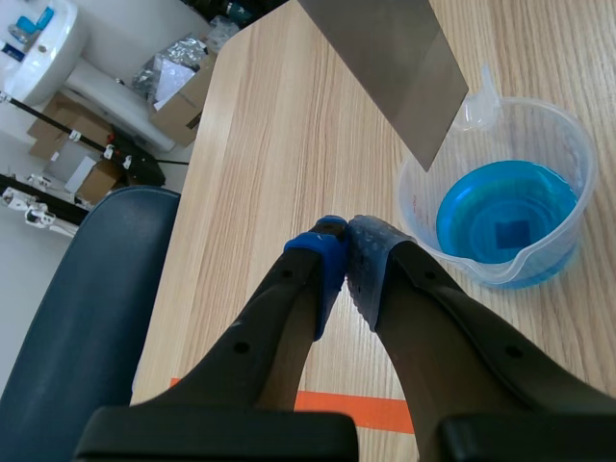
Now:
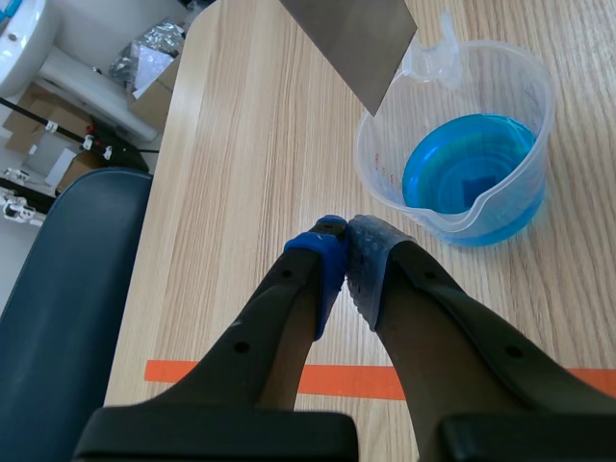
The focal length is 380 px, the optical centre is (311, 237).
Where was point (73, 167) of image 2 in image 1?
[92, 175]
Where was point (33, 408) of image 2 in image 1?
[56, 419]
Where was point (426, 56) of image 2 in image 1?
[466, 104]
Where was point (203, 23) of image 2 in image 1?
[234, 48]
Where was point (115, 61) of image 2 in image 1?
[138, 73]
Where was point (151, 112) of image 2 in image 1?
[171, 123]
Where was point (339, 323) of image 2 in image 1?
[366, 354]
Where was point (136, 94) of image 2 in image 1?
[157, 106]
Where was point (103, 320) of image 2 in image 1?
[126, 334]
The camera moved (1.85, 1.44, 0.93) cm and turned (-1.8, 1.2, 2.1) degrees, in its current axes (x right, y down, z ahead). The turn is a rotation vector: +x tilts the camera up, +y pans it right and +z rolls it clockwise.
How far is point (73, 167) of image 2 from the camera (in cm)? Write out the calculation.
Same point in image 1: (92, 175)
Lens distortion: small
Corrected for the turn = (92, 175) rotated by (1.8, -1.2, -2.1) degrees = (78, 170)
Disparity in x = 78 - 73 = 5 px, too small to triangulate
Depth ≈ 183.7 cm
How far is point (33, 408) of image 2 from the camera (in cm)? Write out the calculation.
Same point in image 1: (56, 419)
Lens distortion: small
Corrected for the turn = (56, 419) rotated by (1.8, -1.2, -2.1) degrees = (55, 416)
Disparity in x = 55 - 33 = 22 px
Pixels from centre = 55 - 311 = -256 px
Depth = (focal length * move right - pixels from centre * move ahead) / disparity = (380 * 1.85 - (-256) * 0.93) / 22 = (703 - (-238.08)) / 22 = 941.08 / 22 = 42.8 cm
